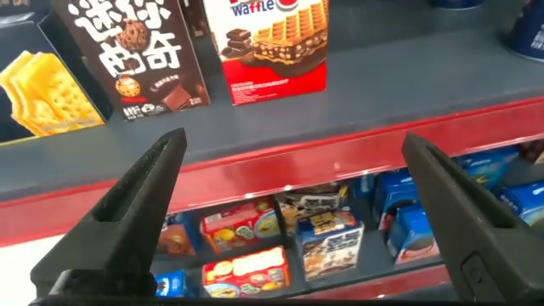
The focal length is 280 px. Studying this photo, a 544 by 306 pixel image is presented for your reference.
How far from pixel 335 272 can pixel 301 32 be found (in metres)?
0.48

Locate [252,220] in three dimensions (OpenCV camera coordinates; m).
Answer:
(-0.039, 0.129, 0.560)

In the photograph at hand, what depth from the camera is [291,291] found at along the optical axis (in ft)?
1.79

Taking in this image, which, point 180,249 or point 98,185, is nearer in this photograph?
point 98,185

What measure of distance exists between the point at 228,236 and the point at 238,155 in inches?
14.89

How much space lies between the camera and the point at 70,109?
27.3 cm

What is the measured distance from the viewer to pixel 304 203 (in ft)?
1.70

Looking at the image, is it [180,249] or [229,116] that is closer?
[229,116]

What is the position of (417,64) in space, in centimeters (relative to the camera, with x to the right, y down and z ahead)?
(16.0, -10.0, 30.6)

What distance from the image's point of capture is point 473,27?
350 mm

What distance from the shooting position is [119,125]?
0.29 m

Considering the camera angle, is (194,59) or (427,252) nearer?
(194,59)

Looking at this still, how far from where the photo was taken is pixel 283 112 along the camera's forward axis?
0.27 m

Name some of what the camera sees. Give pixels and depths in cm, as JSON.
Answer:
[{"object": "red-and-white wafer box", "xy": [275, 42], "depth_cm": 24.4}, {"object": "dark brown cookie box", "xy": [136, 51], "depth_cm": 23.9}]

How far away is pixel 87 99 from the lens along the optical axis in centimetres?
26.9

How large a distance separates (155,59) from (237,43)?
0.245 feet

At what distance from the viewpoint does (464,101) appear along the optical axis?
253 millimetres

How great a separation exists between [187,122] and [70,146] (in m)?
0.12
